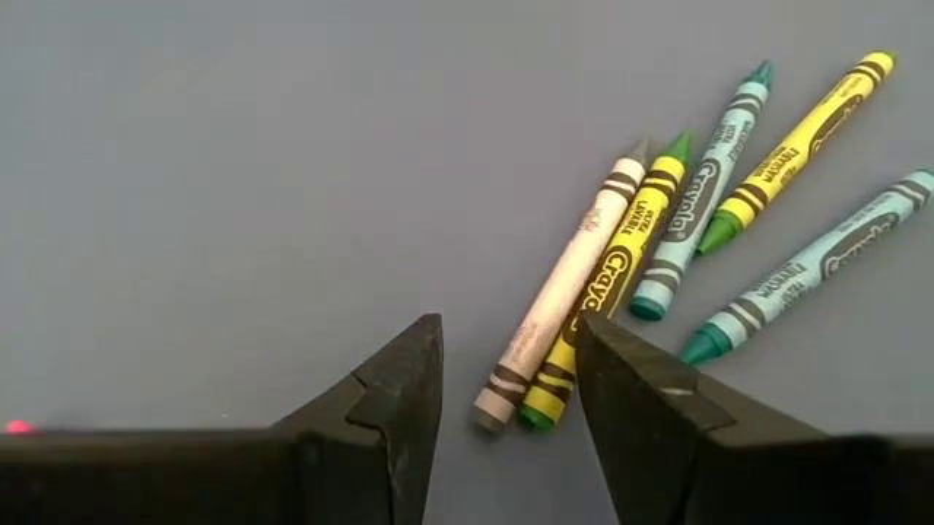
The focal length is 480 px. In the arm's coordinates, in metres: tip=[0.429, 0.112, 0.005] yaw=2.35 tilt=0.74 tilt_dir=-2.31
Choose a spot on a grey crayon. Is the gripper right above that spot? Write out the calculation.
Grey crayon: at (562, 298)
Spot straight below the gripper: (511, 343)
Error right in the image ~ 0.013 m
Error up in the image ~ 0.011 m
Image right, in the arm's axes = (cos(yaw), sin(yaw)) = (cos(2.35), sin(2.35)) = (-0.703, 0.711)
Image up, in the arm's axes = (-sin(yaw), cos(yaw)) = (-0.711, -0.703)
Move = error right * image right + error up * image up = 0.013 * (-0.703, 0.711) + 0.011 * (-0.711, -0.703) = (-0.017, 0.002) m
Target = tip + move = (0.429, 0.112) + (-0.017, 0.002) = (0.412, 0.114) m
Length of the move = sqrt((-0.017)**2 + 0.002**2) = 0.017 m
Lined up (within 0.02 m)? 0.017 < 0.02, so yes
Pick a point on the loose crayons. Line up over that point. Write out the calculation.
Loose crayons: at (686, 219)
Spot straight below the gripper: (511, 343)
Error right in the image ~ 0.047 m
Error up in the image ~ 0.034 m
Image right, in the arm's axes = (cos(yaw), sin(yaw)) = (cos(2.35), sin(2.35)) = (-0.703, 0.711)
Image up, in the arm's axes = (-sin(yaw), cos(yaw)) = (-0.711, -0.703)
Move = error right * image right + error up * image up = 0.047 * (-0.703, 0.711) + 0.034 * (-0.711, -0.703) = (-0.057, 0.010) m
Target = tip + move = (0.429, 0.112) + (-0.057, 0.010) = (0.372, 0.122) m
Length of the move = sqrt((-0.057)**2 + 0.010**2) = 0.058 m
Lined up already (within 0.02 m)? 0.058 >= 0.02, so no
